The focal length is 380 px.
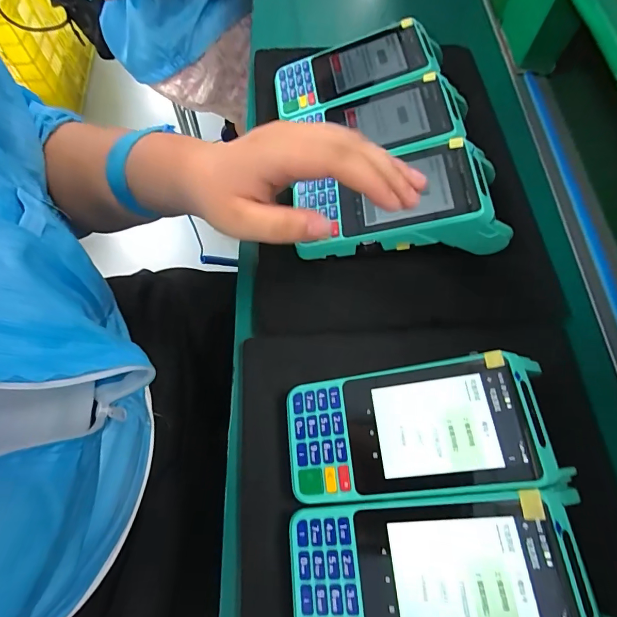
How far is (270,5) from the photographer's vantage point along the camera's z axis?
0.699 meters

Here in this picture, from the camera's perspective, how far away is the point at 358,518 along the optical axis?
0.217m

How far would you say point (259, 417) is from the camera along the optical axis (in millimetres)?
303

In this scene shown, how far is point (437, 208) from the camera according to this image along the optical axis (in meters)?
0.283

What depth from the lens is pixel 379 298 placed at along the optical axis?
29.4cm

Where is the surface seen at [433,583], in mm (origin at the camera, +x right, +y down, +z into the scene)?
(65, 143, 197)

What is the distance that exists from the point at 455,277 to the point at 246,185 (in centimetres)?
18.9

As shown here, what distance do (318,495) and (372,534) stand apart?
0.036 m

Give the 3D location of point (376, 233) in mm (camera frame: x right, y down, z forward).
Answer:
(51, -56, 287)

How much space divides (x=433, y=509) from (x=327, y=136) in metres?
0.207

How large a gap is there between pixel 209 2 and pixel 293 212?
0.735 m

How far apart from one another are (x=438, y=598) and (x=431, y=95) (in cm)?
35.2

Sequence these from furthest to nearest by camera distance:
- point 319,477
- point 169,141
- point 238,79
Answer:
point 238,79 > point 169,141 > point 319,477

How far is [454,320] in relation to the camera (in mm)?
294

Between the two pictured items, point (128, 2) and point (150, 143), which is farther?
point (128, 2)

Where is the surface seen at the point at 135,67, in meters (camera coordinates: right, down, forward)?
(-0.332, -0.464, 0.730)

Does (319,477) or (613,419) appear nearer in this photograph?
(319,477)

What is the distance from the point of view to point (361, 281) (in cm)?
29.8

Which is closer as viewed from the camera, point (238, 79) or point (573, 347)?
point (573, 347)

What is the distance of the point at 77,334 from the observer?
222 millimetres

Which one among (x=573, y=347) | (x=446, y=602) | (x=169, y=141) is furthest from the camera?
(x=573, y=347)

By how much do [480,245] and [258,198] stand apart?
187 mm

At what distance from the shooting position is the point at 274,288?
304 mm
